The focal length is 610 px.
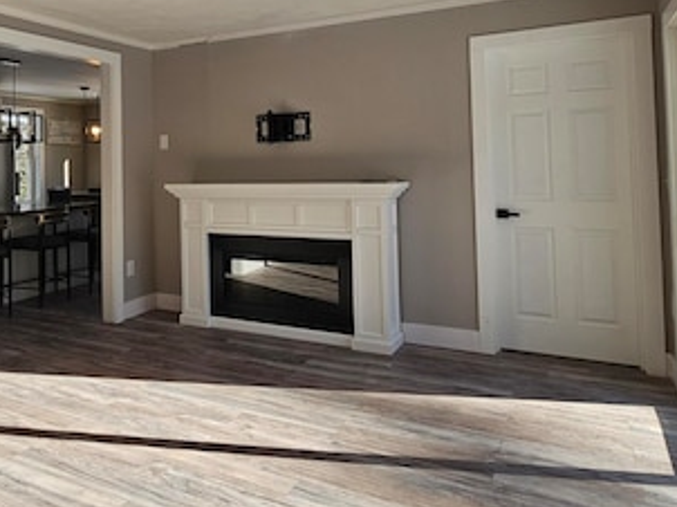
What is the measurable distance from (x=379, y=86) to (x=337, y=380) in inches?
80.7

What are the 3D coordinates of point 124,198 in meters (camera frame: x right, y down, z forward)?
(-1.78, -0.45, 4.82)

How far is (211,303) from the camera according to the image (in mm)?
4892

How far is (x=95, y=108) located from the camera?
8.61 metres

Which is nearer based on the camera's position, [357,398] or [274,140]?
[357,398]

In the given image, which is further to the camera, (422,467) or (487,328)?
(487,328)

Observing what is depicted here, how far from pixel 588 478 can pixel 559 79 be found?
2.42m

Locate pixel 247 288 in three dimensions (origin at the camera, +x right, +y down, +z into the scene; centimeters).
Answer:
(-75, 25, 492)

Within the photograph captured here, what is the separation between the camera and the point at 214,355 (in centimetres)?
420

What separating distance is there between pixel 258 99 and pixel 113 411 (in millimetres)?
2670

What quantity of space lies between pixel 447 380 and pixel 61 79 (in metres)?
5.28

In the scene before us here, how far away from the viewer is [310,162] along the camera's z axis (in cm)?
471

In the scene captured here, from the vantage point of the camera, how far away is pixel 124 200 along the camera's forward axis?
4.83m

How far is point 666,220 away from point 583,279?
60 centimetres

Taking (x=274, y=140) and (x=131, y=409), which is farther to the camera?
(x=274, y=140)

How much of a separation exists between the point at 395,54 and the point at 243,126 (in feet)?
4.37

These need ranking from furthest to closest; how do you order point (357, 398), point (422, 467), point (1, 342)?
point (1, 342) > point (357, 398) > point (422, 467)

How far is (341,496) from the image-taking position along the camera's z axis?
2570 mm

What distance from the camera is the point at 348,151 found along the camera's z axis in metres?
4.60

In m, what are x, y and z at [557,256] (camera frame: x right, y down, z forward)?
(1.33, -0.03, 4.39)

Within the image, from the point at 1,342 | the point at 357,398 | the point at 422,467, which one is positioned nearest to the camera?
the point at 422,467

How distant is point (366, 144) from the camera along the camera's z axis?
4.55m

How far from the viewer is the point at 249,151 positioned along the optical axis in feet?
16.1
